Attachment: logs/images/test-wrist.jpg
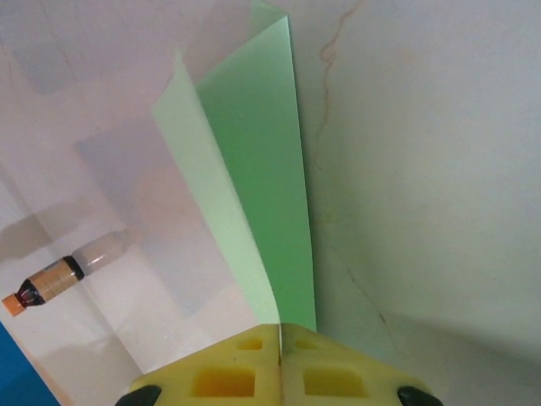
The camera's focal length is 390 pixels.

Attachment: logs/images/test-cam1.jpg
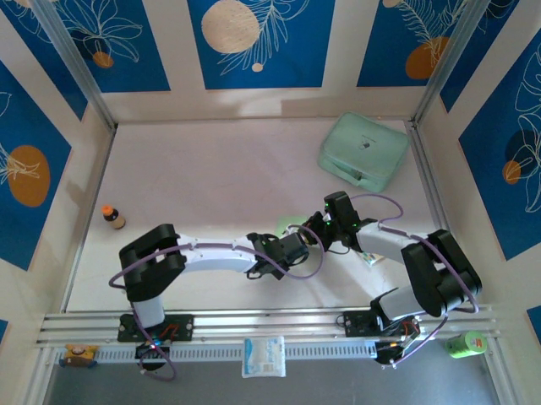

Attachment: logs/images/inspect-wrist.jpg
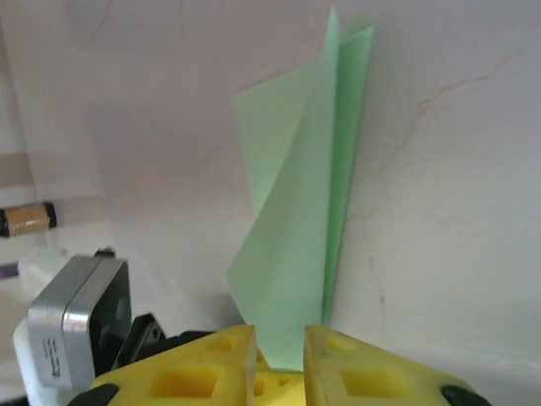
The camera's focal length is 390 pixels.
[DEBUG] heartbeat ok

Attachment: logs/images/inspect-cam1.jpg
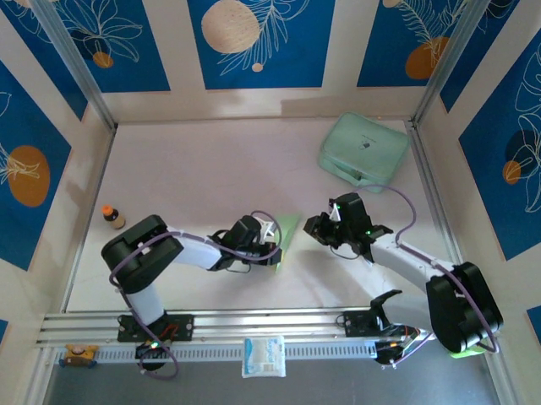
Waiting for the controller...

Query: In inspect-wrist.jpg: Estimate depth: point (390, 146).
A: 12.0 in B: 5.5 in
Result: B
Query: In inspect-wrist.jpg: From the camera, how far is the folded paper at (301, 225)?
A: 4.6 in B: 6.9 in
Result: B
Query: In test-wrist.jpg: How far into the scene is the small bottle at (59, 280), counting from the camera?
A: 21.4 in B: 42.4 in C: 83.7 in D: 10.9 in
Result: A
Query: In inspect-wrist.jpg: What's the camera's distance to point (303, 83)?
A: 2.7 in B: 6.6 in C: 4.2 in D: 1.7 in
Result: B
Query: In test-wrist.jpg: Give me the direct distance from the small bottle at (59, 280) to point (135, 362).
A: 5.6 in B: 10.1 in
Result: B
